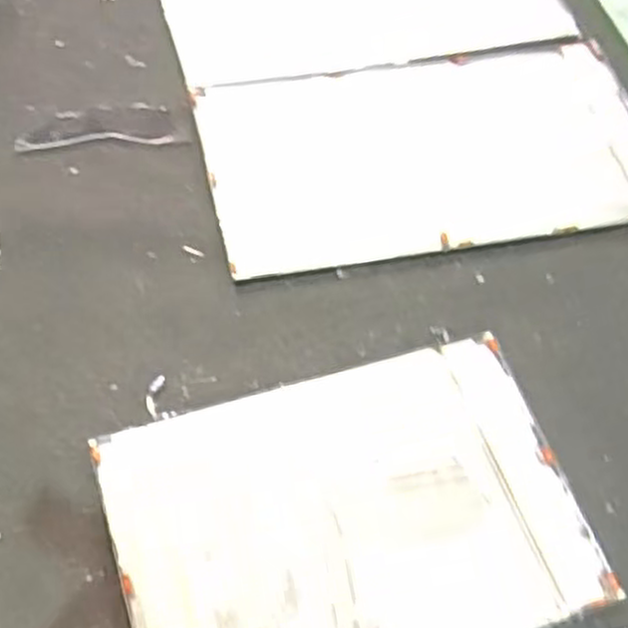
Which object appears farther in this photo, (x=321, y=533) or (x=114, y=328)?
(x=114, y=328)

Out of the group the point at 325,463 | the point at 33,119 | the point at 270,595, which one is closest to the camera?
the point at 270,595

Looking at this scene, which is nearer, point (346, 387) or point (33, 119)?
point (346, 387)

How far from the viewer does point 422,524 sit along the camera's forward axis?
1401 mm

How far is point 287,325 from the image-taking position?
1.560 metres

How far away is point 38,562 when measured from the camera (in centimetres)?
128.2

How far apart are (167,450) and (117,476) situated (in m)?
0.107

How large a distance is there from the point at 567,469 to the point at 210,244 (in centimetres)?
85.9

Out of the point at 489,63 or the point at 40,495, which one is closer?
the point at 40,495

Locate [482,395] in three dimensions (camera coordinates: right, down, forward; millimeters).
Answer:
(330, 161, 1507)

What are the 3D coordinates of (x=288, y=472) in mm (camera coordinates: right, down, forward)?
(-48, 303, 1422)

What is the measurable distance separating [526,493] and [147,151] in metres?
1.106

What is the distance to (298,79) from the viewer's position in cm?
188.9

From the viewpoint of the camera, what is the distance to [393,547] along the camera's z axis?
1.379 meters

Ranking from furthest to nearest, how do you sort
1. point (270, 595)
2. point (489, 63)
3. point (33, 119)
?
point (489, 63), point (33, 119), point (270, 595)

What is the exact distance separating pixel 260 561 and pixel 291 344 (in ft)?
1.447

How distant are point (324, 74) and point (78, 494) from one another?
1170mm

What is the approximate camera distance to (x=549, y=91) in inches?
74.52

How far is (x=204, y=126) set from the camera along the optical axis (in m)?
1.803

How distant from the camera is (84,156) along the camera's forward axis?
1722mm

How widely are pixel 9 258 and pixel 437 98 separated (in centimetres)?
107.0

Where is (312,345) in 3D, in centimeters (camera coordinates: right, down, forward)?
(-0.4, 6.5, 154.8)

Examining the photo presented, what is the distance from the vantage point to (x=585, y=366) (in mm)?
1604
